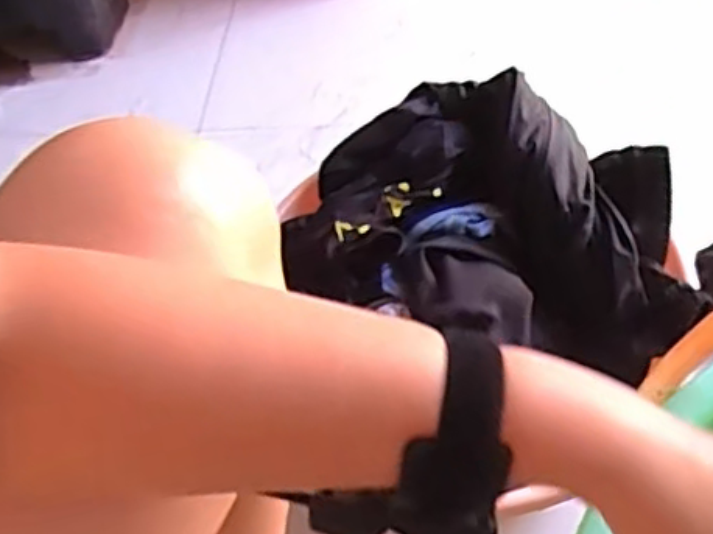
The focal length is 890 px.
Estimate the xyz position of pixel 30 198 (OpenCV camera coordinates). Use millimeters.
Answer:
(-120, -26, 341)

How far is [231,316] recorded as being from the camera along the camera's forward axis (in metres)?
0.280

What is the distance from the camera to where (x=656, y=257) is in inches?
26.99

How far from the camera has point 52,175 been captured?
0.344 metres

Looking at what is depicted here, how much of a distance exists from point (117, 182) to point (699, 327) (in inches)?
13.34

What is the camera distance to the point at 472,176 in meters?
0.684

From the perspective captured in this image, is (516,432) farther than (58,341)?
Yes

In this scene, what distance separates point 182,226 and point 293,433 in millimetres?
102

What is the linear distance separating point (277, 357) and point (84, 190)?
11.3cm

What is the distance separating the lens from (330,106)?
103.2 cm

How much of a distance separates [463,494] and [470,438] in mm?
21

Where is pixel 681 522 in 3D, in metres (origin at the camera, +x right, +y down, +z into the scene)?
(0.112, 0.087, 0.304)

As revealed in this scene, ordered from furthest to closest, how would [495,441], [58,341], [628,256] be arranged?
[628,256] → [495,441] → [58,341]

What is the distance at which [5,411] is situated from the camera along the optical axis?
0.853ft

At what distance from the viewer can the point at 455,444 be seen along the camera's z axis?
11.48 inches

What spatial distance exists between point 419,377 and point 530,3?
1.186 m

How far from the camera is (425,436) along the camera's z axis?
0.287 m

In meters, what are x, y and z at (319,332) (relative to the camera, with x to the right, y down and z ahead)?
(-0.011, 0.020, 0.289)

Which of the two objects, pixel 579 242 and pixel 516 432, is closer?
pixel 516 432

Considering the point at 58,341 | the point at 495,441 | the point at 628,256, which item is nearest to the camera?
the point at 58,341

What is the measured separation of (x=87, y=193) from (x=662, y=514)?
235 mm

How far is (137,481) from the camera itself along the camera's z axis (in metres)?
0.288

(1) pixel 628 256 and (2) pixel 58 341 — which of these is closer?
(2) pixel 58 341
